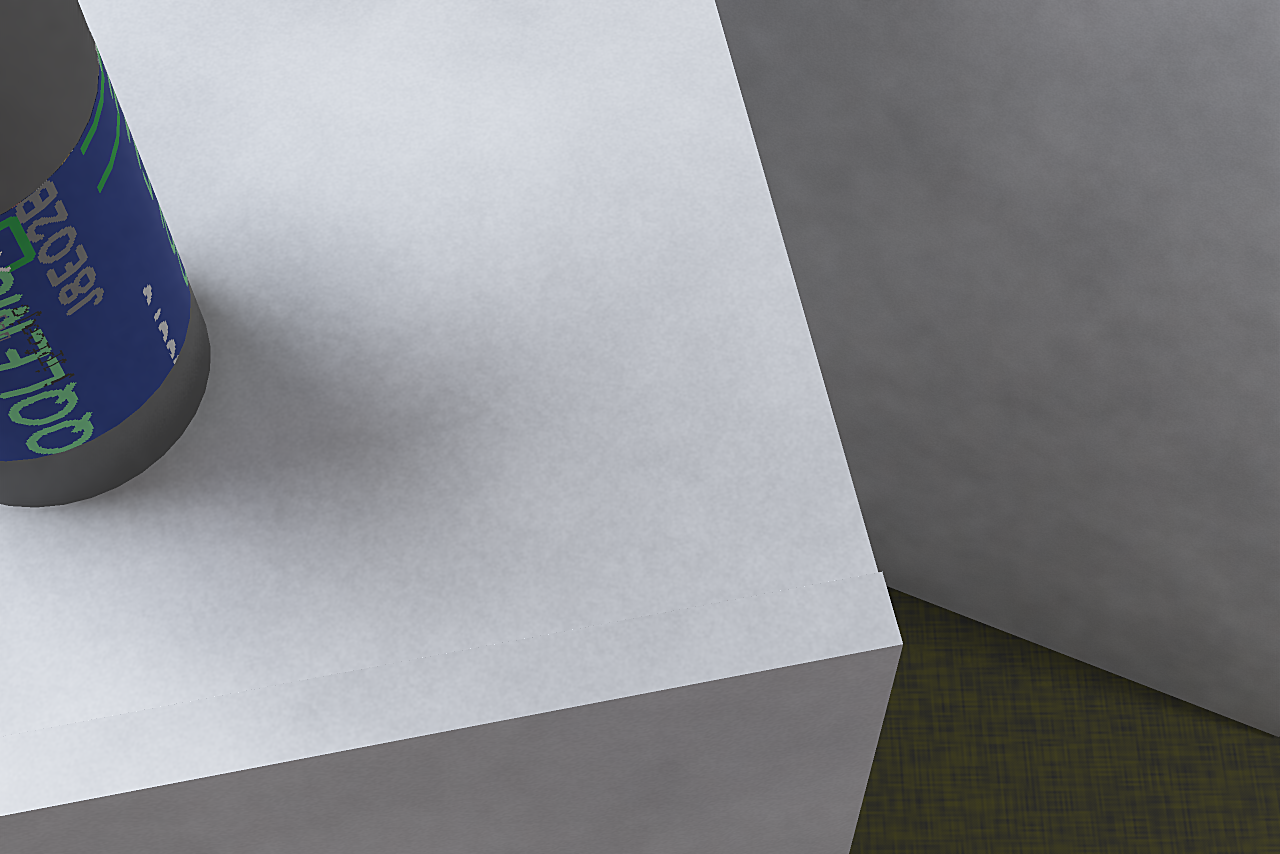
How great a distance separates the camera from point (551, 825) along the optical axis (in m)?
0.319

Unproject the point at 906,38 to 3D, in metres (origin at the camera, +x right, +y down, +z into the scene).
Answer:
(0.086, -0.126, 0.617)

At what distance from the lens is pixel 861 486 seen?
0.875m

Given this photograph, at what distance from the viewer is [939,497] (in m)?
0.853

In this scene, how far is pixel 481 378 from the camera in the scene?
0.304 meters

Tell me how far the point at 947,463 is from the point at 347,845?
0.551m

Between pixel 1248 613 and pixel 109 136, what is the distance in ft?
2.206

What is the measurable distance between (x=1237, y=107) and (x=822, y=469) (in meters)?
0.341

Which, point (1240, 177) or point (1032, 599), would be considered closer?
point (1240, 177)

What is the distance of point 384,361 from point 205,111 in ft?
0.204

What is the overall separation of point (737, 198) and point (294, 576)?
0.320 ft

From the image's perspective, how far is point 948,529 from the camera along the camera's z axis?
87.4cm

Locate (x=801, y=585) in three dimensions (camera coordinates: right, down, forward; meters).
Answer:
(0.024, 0.024, 0.285)

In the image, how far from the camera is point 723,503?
11.50 inches

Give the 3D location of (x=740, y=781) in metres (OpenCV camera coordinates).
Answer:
(0.017, 0.059, 0.318)

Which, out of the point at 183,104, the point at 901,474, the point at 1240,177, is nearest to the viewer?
the point at 183,104

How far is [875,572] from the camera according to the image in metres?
0.286

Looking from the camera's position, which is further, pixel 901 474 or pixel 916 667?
pixel 916 667

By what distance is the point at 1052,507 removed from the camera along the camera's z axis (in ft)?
2.689

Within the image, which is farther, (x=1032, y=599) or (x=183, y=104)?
(x=1032, y=599)

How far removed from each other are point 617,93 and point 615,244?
32 mm

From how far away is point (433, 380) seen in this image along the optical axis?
0.304 meters

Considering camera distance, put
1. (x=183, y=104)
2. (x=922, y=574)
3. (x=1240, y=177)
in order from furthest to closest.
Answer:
(x=922, y=574)
(x=1240, y=177)
(x=183, y=104)
